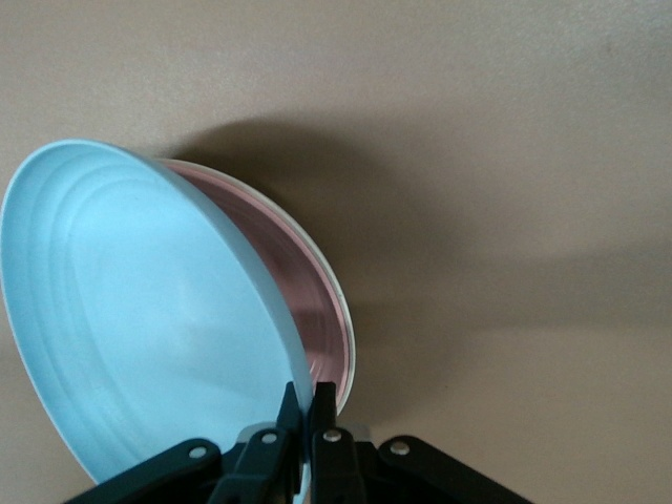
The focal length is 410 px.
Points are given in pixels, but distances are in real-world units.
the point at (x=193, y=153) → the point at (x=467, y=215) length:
0.146 metres.
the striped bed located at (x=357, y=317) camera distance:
Striped bed not found.
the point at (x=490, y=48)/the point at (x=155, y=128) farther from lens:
The point at (x=155, y=128).
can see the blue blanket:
0.
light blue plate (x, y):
(x=137, y=316)
